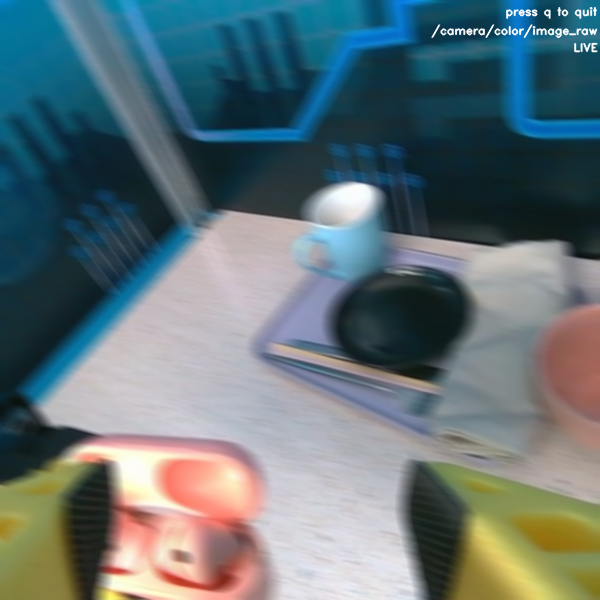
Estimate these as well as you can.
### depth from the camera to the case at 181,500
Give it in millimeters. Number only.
133

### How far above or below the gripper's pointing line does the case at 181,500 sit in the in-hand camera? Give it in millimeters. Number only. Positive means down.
35

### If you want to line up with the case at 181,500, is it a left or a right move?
left

